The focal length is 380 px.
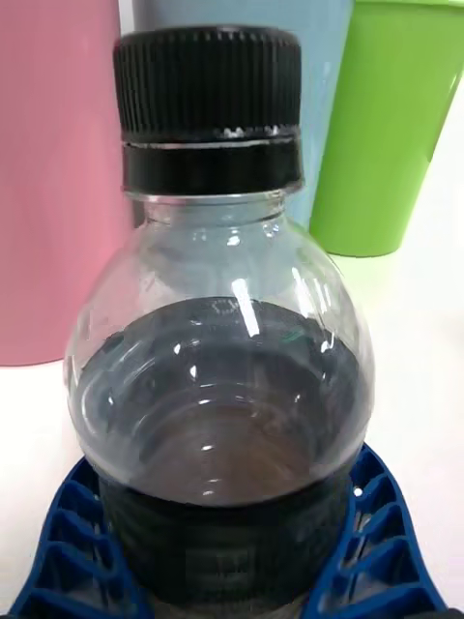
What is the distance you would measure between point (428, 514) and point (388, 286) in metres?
0.230

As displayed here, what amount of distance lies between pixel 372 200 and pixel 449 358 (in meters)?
0.178

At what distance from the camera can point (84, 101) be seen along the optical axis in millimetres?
198

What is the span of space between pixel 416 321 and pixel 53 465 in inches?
11.18

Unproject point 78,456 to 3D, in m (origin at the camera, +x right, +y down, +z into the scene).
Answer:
(-0.081, 0.077, 0.201)

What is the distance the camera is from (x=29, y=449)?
0.204m

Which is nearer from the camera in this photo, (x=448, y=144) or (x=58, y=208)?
(x=58, y=208)

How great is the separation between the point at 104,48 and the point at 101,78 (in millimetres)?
15

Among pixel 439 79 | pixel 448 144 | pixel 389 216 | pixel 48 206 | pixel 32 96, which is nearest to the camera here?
pixel 32 96

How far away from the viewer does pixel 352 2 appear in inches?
9.65

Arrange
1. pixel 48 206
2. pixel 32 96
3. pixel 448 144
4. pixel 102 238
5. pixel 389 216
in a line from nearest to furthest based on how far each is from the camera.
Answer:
pixel 32 96, pixel 48 206, pixel 102 238, pixel 389 216, pixel 448 144

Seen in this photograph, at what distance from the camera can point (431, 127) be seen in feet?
1.147

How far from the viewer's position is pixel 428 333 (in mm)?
303

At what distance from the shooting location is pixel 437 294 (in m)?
0.356

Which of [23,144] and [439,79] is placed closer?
[23,144]

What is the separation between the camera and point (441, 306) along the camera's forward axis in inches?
13.30

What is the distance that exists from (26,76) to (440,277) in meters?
0.380

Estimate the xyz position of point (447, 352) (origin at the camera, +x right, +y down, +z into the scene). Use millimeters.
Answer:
(162, 31, 283)

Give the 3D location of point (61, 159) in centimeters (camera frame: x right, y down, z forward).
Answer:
(-9.0, -8.1, 20.1)

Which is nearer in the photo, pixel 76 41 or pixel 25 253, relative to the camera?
pixel 76 41

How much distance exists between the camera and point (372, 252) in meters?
0.415

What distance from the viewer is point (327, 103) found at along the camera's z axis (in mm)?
275

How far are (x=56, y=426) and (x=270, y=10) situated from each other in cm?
27.0
